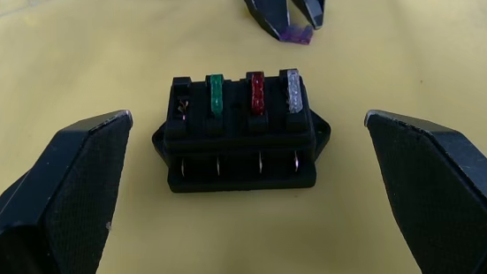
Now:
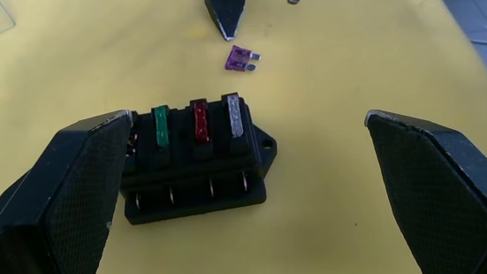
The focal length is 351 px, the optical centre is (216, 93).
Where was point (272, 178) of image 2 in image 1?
[323, 164]
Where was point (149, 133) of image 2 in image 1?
[202, 101]
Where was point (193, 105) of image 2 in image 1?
[250, 77]
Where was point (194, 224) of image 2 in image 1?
[237, 200]
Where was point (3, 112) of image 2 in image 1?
[55, 70]
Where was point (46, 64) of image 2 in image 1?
[99, 30]
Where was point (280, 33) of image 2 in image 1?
[339, 21]
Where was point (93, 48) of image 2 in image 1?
[146, 18]
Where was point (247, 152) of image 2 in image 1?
[304, 130]
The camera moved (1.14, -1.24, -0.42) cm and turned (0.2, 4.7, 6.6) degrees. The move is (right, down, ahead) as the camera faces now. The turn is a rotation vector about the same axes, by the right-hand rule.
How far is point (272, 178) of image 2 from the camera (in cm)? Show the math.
Match in image 1: (323, 164)
Lens distortion: small
Corrected for the turn = (323, 164) rotated by (-0.2, -4.7, -6.6) degrees = (300, 153)
Parallax in x = 300 - 272 = 28 px
Pixels from centre = 300 - 216 = 84 px
Depth = (focal length * move right - pixels from centre * move ahead) / parallax = (351 * 1.14 - 84 * (-0.42)) / 28 = (400.14 - (-35.28)) / 28 = 435.42 / 28 = 15.6 cm
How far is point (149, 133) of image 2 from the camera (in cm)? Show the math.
Match in image 1: (202, 101)
Lens distortion: small
Corrected for the turn = (202, 101) rotated by (-0.2, -4.7, -6.6) degrees = (174, 106)
Parallax in y = 106 - 133 = -27 px
Pixels from centre = 106 - 93 = 13 px
Depth = (focal length * move down - pixels from centre * move ahead) / parallax = (351 * (-1.24) - 13 * (-0.42)) / (-27) = (-435.24 - (-5.46)) / (-27) = -429.78 / (-27) = 15.9 cm
